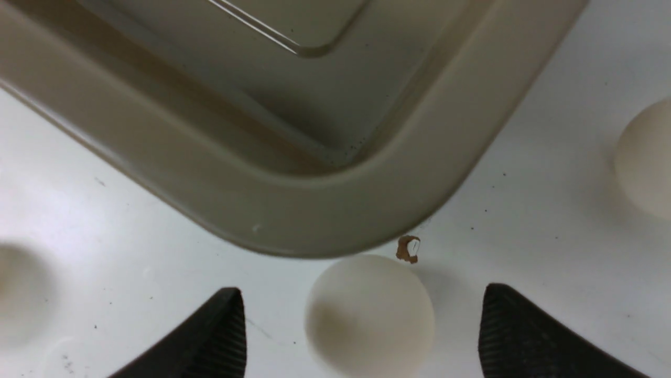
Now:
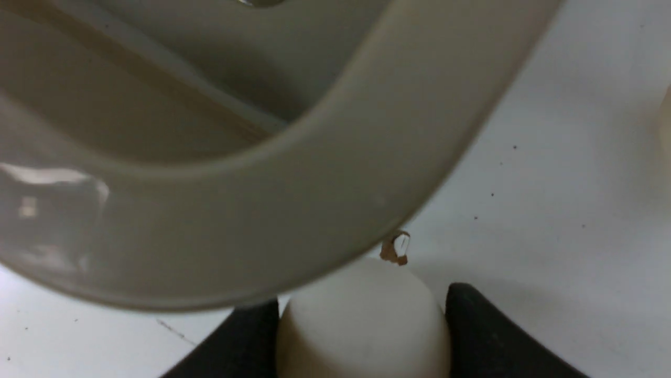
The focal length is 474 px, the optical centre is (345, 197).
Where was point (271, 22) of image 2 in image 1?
[316, 70]
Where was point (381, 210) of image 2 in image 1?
[421, 206]
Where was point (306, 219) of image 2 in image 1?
[379, 209]
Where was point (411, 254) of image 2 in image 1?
[420, 255]
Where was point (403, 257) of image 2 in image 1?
[414, 257]
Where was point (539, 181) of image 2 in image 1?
[523, 203]
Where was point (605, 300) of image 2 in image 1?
[572, 298]
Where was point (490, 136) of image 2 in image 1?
[486, 166]
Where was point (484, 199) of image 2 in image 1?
[479, 215]
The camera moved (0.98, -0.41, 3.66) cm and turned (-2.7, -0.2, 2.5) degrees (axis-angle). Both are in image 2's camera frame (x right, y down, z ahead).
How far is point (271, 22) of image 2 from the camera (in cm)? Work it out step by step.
Match in image 1: (316, 70)
Lens distortion: small
With the camera's turn undone = (316, 70) rotated by (2.7, 0.2, -2.5) degrees = (311, 47)
Parallax in x = 311 - 271 = 40 px
Pixels from centre = 311 - 345 = -34 px
Depth = (focal length * move right - pixels from centre * move ahead) / parallax = (474 * 0.98 - (-34) * 3.66) / 40 = (464.52 - (-124.44)) / 40 = 588.96 / 40 = 14.7 cm
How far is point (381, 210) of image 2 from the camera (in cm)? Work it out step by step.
Match in image 1: (421, 206)
Lens distortion: small
With the camera's turn undone = (421, 206) rotated by (2.7, 0.2, -2.5) degrees = (423, 180)
Parallax in x = 423 - 381 = 42 px
Pixels from centre = 423 - 345 = 78 px
Depth = (focal length * move right - pixels from centre * move ahead) / parallax = (474 * 0.98 - 78 * 3.66) / 42 = (464.52 - 285.48) / 42 = 179.04 / 42 = 4.3 cm
